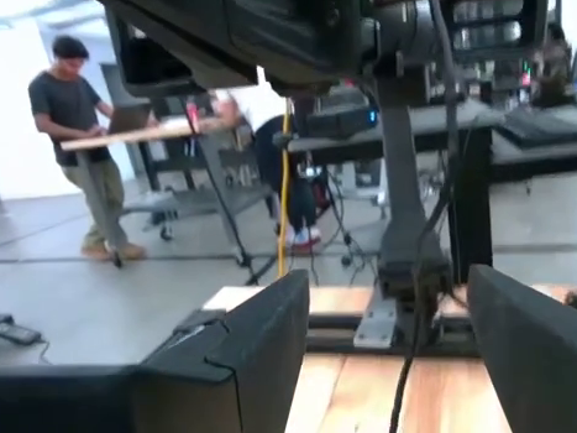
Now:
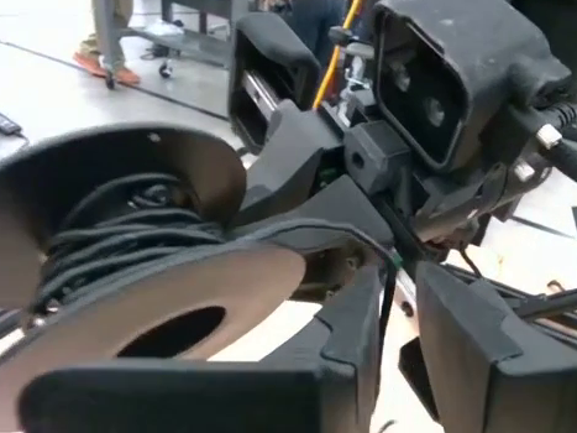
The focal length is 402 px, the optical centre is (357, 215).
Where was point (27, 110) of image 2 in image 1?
[45, 314]
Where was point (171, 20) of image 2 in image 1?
[160, 188]
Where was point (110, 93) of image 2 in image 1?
[120, 271]
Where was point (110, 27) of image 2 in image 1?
[107, 214]
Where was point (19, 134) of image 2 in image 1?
[39, 340]
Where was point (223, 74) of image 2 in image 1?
[217, 219]
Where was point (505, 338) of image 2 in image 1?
on the gripper
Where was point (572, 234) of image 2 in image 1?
out of view
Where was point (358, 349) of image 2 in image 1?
on the gripper
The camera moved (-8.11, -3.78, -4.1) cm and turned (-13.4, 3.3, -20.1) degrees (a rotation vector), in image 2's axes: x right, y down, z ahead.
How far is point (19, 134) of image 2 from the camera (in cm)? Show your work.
In image 1: (39, 340)
Lens distortion: too large to triangulate
Depth by eye ≈ 209.1 cm
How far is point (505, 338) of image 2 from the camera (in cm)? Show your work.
In image 1: it moves with the camera, so can't triangulate
Depth by eye ≈ 6.5 cm
